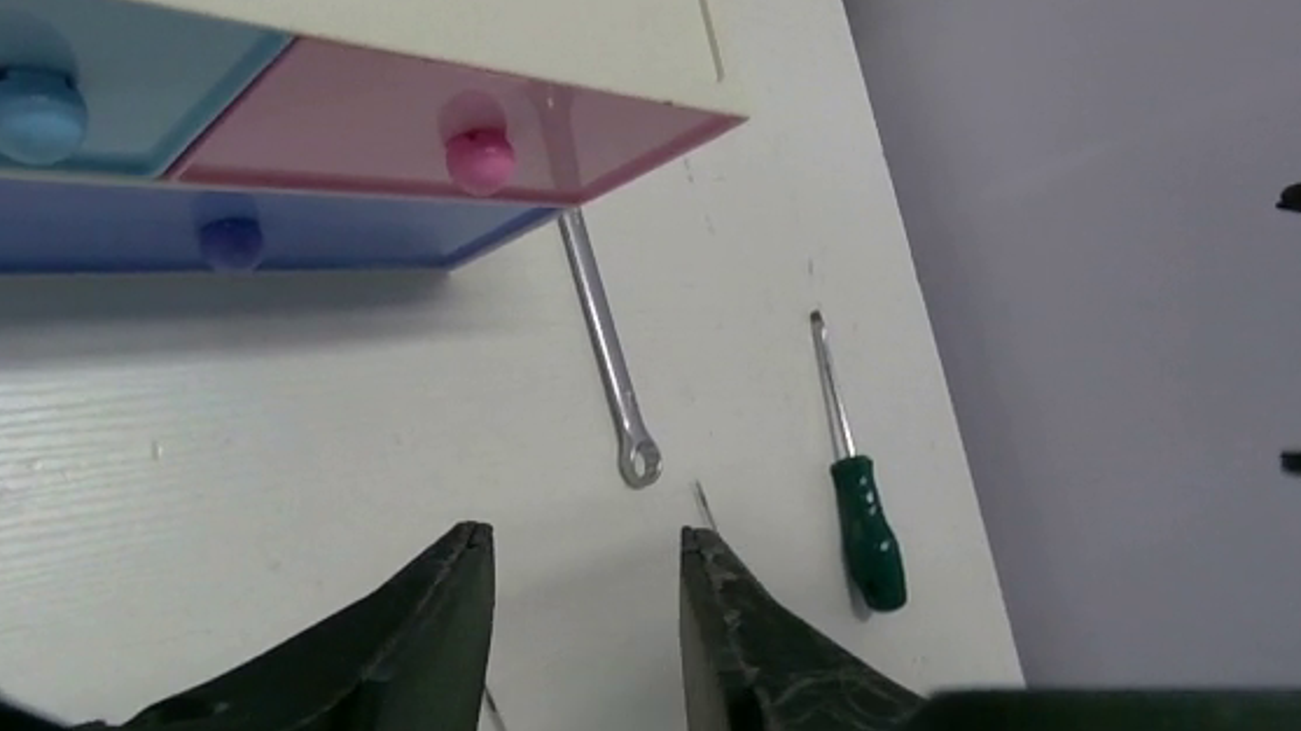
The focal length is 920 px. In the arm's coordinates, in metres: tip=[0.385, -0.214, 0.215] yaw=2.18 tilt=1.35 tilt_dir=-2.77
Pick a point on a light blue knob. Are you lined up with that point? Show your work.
Light blue knob: at (31, 110)
Spot straight below the gripper: (133, 651)
Error right in the image ~ -0.078 m
Error up in the image ~ 0.080 m
Image right, in the arm's axes = (cos(yaw), sin(yaw)) = (cos(2.18), sin(2.18)) = (-0.572, 0.820)
Image up, in the arm's axes = (-sin(yaw), cos(yaw)) = (-0.820, -0.572)
Move = error right * image right + error up * image up = -0.078 * (-0.572, 0.820) + 0.080 * (-0.820, -0.572) = (-0.021, -0.110) m
Target = tip + move = (0.385, -0.214) + (-0.021, -0.110) = (0.364, -0.324) m
Distance to move = sqrt((-0.021)**2 + (-0.110)**2) = 0.112 m
Lined up (within 0.02 m)? 0.112 >= 0.02, so no
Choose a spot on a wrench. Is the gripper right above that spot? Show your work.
Wrench: at (638, 449)
Spot straight below the gripper: (133, 651)
Error right in the image ~ 0.217 m
Error up in the image ~ 0.121 m
Image right, in the arm's axes = (cos(yaw), sin(yaw)) = (cos(2.18), sin(2.18)) = (-0.572, 0.820)
Image up, in the arm's axes = (-sin(yaw), cos(yaw)) = (-0.820, -0.572)
Move = error right * image right + error up * image up = 0.217 * (-0.572, 0.820) + 0.121 * (-0.820, -0.572) = (-0.223, 0.109) m
Target = tip + move = (0.385, -0.214) + (-0.223, 0.109) = (0.162, -0.105) m
Distance to move = sqrt((-0.223)**2 + 0.109**2) = 0.248 m
Lined up (within 0.02 m)? 0.248 >= 0.02, so no
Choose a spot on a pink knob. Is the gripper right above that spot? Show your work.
Pink knob: at (482, 157)
Spot straight below the gripper: (133, 651)
Error right in the image ~ 0.023 m
Error up in the image ~ 0.123 m
Image right, in the arm's axes = (cos(yaw), sin(yaw)) = (cos(2.18), sin(2.18)) = (-0.572, 0.820)
Image up, in the arm's axes = (-sin(yaw), cos(yaw)) = (-0.820, -0.572)
Move = error right * image right + error up * image up = 0.023 * (-0.572, 0.820) + 0.123 * (-0.820, -0.572) = (-0.114, -0.051) m
Target = tip + move = (0.385, -0.214) + (-0.114, -0.051) = (0.271, -0.265) m
Distance to move = sqrt((-0.114)**2 + (-0.051)**2) = 0.125 m
Lined up (within 0.02 m)? 0.125 >= 0.02, so no
